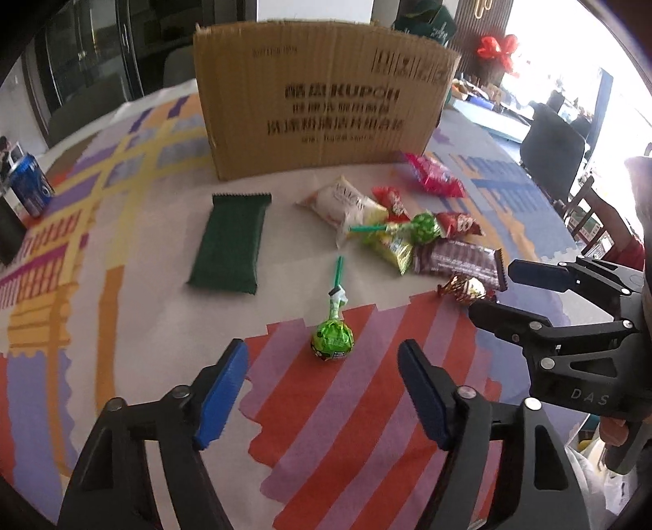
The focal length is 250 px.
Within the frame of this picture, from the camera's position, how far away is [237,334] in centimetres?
15.3

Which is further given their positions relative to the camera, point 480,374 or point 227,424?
point 480,374

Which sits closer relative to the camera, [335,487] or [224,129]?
[335,487]

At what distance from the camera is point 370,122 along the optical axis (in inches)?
7.83

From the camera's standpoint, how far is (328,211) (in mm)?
184

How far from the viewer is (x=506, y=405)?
2.38 inches

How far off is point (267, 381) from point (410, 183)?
231mm

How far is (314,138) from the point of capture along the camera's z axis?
0.20 meters

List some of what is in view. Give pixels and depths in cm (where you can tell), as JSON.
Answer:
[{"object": "white packet", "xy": [342, 200], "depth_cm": 18.1}, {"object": "gold wrapped candy", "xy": [467, 289], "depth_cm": 16.5}, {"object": "blue soda can", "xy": [30, 189]}, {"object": "dark green packet", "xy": [232, 241], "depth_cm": 17.6}, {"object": "brown striped bar", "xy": [456, 261], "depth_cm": 18.7}, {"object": "green lollipop", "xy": [332, 336], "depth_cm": 13.5}]

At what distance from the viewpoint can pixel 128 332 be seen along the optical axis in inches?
5.59

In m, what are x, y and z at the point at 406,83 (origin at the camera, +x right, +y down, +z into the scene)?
(0.074, -0.172, 0.164)

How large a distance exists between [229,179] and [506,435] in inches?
10.48

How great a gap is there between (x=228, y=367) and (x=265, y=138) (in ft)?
0.61

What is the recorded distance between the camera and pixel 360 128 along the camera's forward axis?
0.668 ft

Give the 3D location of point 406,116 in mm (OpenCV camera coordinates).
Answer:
(82, -157, 199)

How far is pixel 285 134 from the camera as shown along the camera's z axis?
192 mm

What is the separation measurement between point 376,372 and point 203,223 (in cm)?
17.9

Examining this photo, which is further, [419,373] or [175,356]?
[175,356]
